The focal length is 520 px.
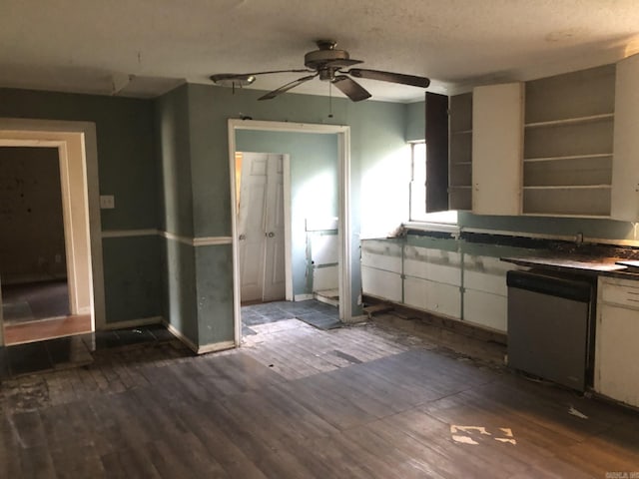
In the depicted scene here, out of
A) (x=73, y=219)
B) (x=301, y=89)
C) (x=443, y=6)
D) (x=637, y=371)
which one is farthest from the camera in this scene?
(x=73, y=219)

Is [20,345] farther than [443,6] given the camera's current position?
Yes

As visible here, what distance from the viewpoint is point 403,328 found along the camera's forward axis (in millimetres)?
5160

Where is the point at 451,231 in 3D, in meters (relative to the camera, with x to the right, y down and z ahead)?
(1.29, -0.08, 5.04)

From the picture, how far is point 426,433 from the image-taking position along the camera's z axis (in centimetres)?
301

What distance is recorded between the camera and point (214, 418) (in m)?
3.25

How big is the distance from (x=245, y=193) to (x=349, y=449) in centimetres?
384

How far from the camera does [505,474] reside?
2.58 m

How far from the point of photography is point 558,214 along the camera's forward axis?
13.4 feet

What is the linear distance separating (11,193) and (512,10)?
760 centimetres

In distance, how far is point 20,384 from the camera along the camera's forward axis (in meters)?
3.84

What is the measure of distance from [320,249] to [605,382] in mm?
3655

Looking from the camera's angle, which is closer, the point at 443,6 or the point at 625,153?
the point at 443,6

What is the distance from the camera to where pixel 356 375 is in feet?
12.9

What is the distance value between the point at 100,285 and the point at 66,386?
4.82 ft

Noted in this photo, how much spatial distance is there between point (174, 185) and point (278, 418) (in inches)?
96.6

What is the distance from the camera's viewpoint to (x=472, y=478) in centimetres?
255

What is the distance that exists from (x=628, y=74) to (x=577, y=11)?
0.89 metres

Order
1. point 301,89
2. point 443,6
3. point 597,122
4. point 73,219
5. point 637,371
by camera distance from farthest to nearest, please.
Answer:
point 73,219 > point 301,89 > point 597,122 > point 637,371 > point 443,6

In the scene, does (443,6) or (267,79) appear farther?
(267,79)

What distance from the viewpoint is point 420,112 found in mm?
5457

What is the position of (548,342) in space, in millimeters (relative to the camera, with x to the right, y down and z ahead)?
(1589, 717, 3580)

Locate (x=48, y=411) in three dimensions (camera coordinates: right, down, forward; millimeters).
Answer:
(-1781, 1131, 3391)
